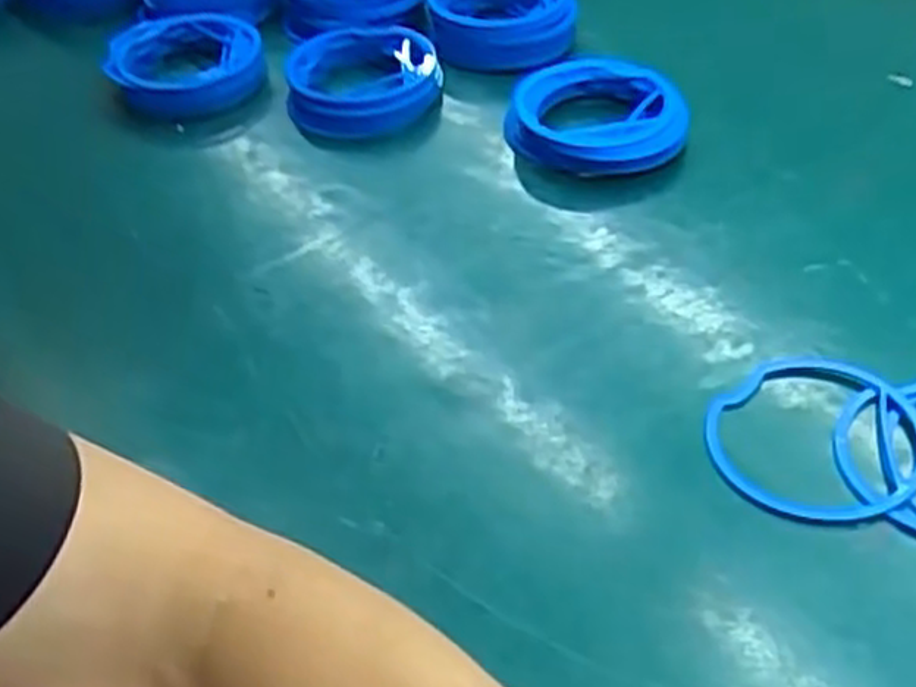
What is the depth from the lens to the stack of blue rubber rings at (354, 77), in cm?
67.9
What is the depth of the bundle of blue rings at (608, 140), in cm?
64.6
